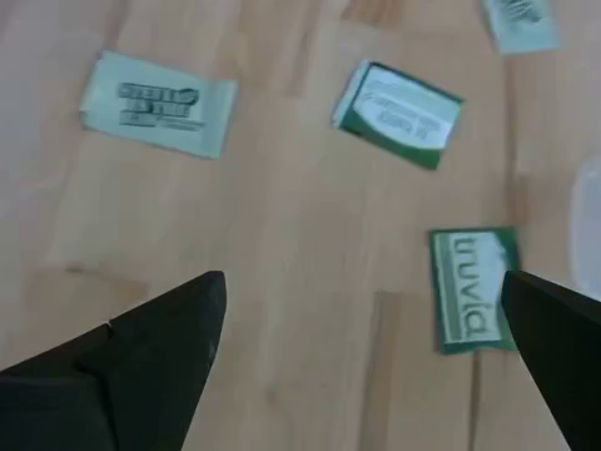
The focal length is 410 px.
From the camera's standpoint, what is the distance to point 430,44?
19.8cm

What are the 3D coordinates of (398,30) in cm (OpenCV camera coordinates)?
(4.9, -9.7, 19.9)

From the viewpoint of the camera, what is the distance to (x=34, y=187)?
0.575 feet

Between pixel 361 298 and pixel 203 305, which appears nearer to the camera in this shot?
pixel 203 305

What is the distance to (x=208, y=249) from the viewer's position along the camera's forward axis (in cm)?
17.0

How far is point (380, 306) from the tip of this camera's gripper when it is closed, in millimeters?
60

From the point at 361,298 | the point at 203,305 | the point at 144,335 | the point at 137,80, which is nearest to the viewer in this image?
the point at 144,335

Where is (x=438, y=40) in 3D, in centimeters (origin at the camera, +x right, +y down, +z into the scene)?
(7.0, -9.3, 19.9)

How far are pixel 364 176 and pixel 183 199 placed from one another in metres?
0.08

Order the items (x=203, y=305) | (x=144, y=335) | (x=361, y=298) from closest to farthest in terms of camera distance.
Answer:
(x=144, y=335) < (x=203, y=305) < (x=361, y=298)

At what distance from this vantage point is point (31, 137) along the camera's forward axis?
0.593 ft

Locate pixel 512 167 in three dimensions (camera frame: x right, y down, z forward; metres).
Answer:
(0.099, -0.027, 0.182)

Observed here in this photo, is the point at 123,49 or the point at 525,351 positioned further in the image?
the point at 123,49

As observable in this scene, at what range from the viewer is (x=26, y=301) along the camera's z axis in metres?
0.16

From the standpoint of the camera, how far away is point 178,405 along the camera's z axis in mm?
83

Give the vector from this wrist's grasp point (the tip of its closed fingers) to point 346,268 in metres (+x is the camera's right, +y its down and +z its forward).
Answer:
(-0.001, -0.001, 0.061)

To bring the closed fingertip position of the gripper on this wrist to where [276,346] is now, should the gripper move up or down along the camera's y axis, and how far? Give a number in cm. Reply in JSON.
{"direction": "down", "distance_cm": 2.8}

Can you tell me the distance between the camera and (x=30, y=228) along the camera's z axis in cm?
17.1

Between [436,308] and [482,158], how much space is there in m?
0.07

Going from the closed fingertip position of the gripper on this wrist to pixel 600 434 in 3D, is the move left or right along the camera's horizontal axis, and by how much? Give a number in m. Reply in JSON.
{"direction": "right", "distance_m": 0.036}

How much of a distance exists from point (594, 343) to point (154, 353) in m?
0.08

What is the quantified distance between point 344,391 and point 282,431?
27 millimetres

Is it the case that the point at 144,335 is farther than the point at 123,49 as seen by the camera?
No

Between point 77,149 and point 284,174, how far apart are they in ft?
0.29

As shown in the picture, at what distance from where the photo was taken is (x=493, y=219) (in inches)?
6.89

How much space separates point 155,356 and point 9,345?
12.1 cm

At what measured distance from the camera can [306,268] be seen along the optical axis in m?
0.17
